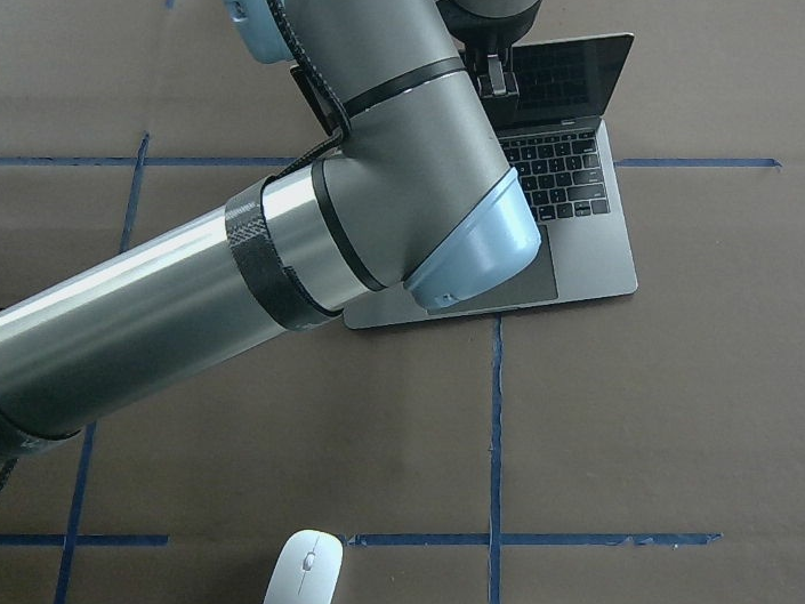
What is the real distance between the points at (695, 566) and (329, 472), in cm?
36.1
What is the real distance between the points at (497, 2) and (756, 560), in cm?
56.9
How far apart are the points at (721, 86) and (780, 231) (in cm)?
19.0
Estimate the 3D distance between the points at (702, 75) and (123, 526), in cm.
77.8
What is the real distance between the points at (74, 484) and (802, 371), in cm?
72.5
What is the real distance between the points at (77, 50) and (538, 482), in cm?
72.8
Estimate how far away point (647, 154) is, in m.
0.900
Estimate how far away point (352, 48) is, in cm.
37.2
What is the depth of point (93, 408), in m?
0.411
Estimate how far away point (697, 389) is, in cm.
81.0
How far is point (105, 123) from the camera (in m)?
0.907
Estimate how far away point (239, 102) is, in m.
0.924
